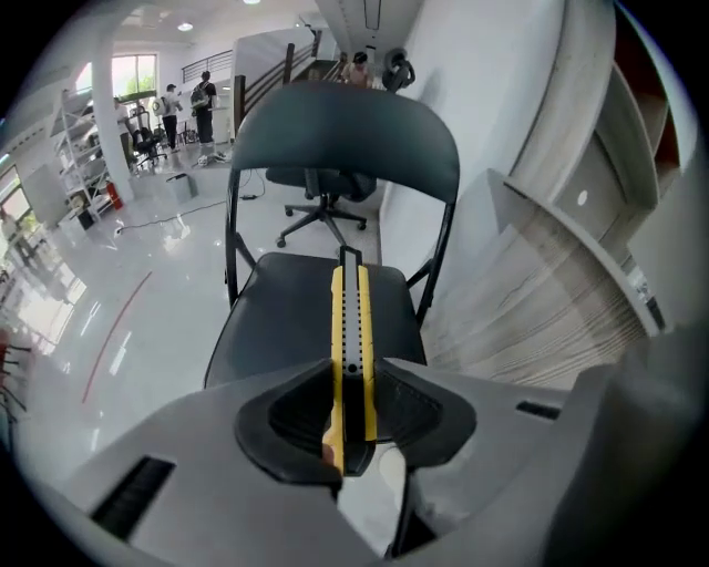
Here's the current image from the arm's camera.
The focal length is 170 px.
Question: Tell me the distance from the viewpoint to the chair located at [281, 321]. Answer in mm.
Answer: Approximately 294 mm.

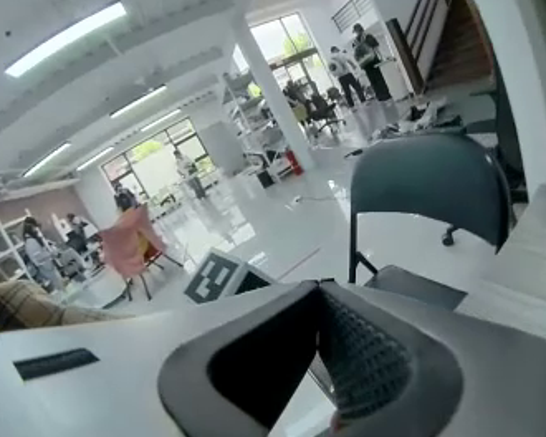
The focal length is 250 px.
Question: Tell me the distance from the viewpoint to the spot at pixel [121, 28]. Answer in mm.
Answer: Approximately 2257 mm.

